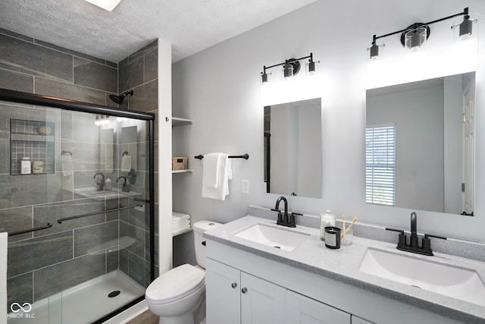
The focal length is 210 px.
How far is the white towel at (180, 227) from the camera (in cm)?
216.8
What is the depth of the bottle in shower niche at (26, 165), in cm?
143.0
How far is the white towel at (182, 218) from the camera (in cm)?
218.8
